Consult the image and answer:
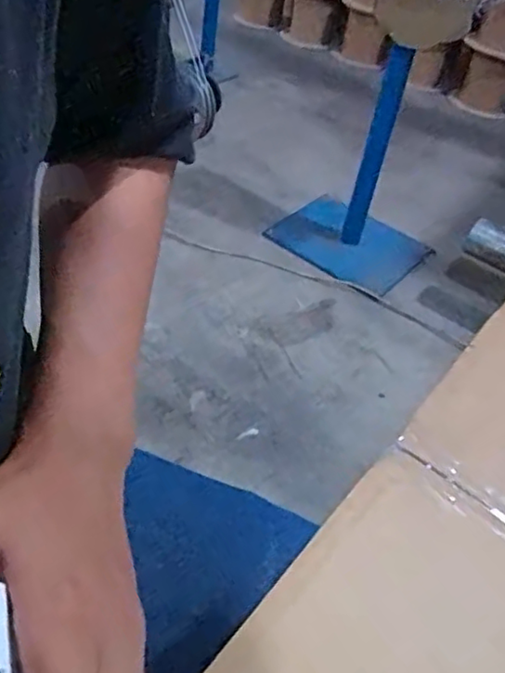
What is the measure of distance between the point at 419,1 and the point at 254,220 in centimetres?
87.9

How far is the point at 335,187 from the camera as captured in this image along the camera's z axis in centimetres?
223.1

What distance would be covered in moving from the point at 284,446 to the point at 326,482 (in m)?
0.128

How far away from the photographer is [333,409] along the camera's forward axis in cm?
159.0

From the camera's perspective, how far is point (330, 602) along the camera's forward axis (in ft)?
1.824

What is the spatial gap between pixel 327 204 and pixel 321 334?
1.963ft

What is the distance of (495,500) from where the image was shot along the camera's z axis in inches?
23.03

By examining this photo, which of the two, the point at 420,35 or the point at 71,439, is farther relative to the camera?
the point at 420,35

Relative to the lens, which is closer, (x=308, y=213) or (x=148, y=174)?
(x=148, y=174)

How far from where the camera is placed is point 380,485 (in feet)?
1.839

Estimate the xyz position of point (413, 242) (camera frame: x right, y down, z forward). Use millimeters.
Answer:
(582, -345, 2259)

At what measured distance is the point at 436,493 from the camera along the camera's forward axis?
1.867ft

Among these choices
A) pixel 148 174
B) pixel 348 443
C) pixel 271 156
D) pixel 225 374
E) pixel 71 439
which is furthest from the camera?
pixel 271 156

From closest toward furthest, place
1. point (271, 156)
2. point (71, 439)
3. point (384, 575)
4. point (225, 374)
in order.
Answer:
1. point (71, 439)
2. point (384, 575)
3. point (225, 374)
4. point (271, 156)

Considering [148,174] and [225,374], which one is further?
[225,374]

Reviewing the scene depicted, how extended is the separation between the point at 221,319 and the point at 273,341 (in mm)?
174

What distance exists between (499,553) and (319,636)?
0.164m

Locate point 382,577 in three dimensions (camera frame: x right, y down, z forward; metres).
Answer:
(0.105, 0.193, 0.537)

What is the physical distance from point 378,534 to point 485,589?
0.088 meters

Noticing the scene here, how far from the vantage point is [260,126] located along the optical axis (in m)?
2.654

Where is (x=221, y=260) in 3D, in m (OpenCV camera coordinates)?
(-0.104, -0.256, 2.050)

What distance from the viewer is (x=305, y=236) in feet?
7.051

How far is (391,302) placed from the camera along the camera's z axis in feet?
6.500
